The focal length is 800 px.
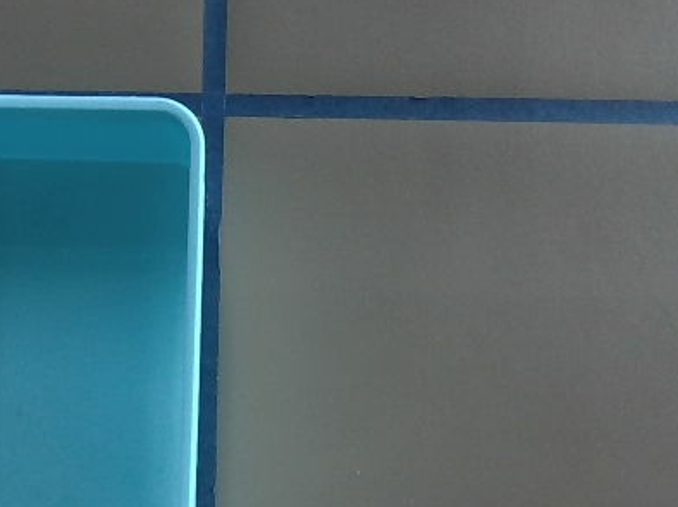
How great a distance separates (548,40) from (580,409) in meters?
0.17

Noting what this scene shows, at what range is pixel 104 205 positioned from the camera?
346 mm

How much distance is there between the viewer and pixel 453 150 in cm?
36.2

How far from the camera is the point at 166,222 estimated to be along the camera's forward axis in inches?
13.74

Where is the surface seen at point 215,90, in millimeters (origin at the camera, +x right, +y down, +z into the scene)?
(-55, -73, 353)

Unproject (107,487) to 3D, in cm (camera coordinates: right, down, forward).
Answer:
(-10.3, 10.5, 34.6)

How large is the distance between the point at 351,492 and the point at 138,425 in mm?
101

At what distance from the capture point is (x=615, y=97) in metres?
0.37

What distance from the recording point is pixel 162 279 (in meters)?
0.35

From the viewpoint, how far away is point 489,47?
363 millimetres

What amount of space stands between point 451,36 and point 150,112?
0.532 ft

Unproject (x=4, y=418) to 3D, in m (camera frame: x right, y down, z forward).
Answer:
(-0.149, 0.074, 0.342)

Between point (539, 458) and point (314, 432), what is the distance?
102 millimetres

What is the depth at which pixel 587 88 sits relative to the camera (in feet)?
1.20

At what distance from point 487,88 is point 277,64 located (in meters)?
0.09

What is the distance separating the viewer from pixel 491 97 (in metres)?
0.36

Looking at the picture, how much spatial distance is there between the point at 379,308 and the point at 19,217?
6.52 inches

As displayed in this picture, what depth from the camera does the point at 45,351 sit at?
344 mm

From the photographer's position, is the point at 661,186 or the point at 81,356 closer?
the point at 81,356
